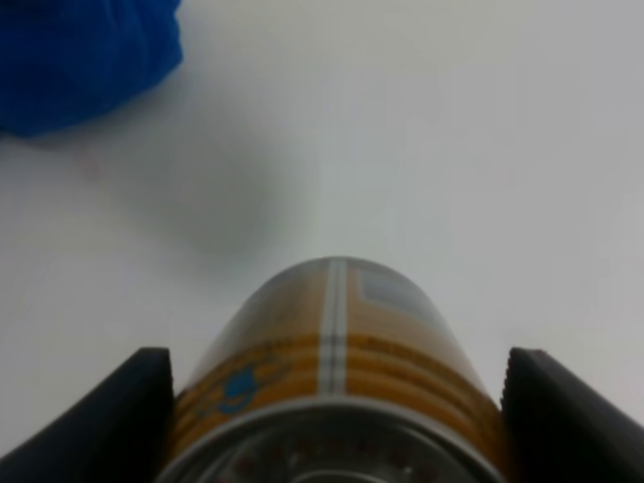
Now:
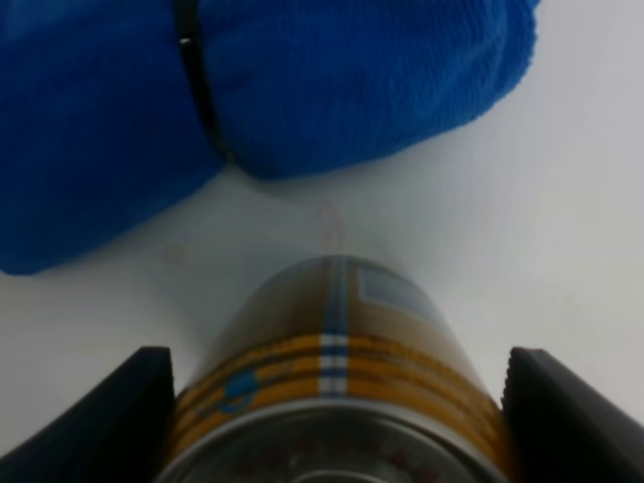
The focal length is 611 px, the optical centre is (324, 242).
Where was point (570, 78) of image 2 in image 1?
[251, 64]
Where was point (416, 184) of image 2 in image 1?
[152, 149]
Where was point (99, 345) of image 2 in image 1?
out of view
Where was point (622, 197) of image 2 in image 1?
[298, 142]
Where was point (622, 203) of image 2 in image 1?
[298, 146]
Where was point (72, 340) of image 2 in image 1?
out of view
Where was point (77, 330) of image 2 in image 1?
out of view
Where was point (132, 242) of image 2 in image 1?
out of view
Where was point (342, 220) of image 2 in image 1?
[101, 181]
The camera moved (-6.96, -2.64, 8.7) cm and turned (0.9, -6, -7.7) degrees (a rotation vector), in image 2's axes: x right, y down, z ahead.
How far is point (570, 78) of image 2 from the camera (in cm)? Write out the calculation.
Match in image 1: (251, 64)
Lens distortion: small
Corrected for the turn = (251, 64) rotated by (-0.9, 6, 7.7) degrees = (339, 71)
Disparity in x = 339 - 570 = -231 px
Pixels from centre = 339 - 324 = 15 px
Depth = (focal length * move right - pixels from centre * move ahead) / disparity = (611 * (-6.96) - 15 * 8.7) / (-231) = (-4252.56 - 130.5) / (-231) = -4383.06 / (-231) = 19.0 cm
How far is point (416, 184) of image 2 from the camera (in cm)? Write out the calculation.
Match in image 1: (152, 149)
Lens distortion: small
Corrected for the turn = (152, 149) rotated by (-0.9, 6, 7.7) degrees = (232, 143)
Disparity in x = 232 - 416 = -184 px
Pixels from centre = 232 - 324 = -92 px
Depth = (focal length * move right - pixels from centre * move ahead) / disparity = (611 * (-6.96) - (-92) * 8.7) / (-184) = (-4252.56 - (-800.4)) / (-184) = -3452.16 / (-184) = 18.8 cm
